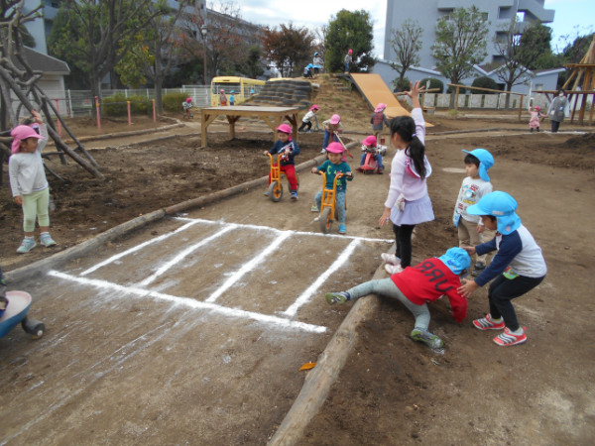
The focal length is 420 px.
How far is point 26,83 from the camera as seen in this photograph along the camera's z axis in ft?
25.8

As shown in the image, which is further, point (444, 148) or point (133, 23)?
point (133, 23)

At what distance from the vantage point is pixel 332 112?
22.5 m

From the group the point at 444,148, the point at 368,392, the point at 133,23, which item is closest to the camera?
the point at 368,392

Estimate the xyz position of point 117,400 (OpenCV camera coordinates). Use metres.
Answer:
(-1.23, 1.22, 2.88)

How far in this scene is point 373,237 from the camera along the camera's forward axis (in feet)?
19.7

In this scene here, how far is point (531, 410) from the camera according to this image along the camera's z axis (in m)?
2.72

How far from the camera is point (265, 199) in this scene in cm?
791

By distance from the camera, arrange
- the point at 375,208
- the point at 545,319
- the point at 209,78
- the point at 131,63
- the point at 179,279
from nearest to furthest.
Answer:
1. the point at 545,319
2. the point at 179,279
3. the point at 375,208
4. the point at 131,63
5. the point at 209,78

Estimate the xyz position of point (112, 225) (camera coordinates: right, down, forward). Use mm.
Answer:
(-2751, 37, 6242)

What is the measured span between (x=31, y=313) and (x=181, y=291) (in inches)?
55.0

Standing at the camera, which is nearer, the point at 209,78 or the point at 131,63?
the point at 131,63

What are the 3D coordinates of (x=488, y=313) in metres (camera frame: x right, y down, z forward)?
(1.77, 0.84, 3.88)

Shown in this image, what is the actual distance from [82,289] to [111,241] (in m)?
1.44

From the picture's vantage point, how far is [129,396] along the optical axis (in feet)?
9.53

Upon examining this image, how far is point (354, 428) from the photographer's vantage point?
8.17 feet

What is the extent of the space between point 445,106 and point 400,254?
130ft

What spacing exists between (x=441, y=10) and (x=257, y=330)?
55.4 metres

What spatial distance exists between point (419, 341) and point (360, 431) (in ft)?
3.80

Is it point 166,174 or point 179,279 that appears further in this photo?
point 166,174

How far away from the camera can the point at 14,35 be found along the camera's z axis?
948 cm

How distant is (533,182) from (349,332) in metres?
8.33

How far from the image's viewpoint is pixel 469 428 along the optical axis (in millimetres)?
2555
